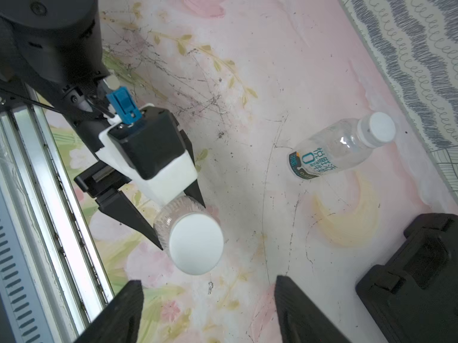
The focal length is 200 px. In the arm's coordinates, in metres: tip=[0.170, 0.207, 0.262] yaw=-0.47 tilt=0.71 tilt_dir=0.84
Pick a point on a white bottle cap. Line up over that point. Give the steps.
White bottle cap: pixel (196, 244)
Going straight down, the gripper lands at: (194, 268)
Gap right in the picture ≈ 0.000 m
Gap up in the picture ≈ 0.015 m
Picture right, in the arm's axes = (cos(yaw), sin(yaw)) = (cos(-0.47), sin(-0.47)) = (0.892, -0.453)
Picture up, in the arm's axes = (-sin(yaw), cos(yaw)) = (0.453, 0.892)
Move = gap right × picture right + gap up × picture up = 0.000 × (0.892, -0.453) + 0.015 × (0.453, 0.892) = (0.007, 0.013) m
New position = tip + move = (0.170, 0.207) + (0.007, 0.013) = (0.177, 0.220) m
Distance to move = √(0.007² + 0.013²) = 0.015 m
Already lined up (within 0.02 m)? 0.015 < 0.02, so yes
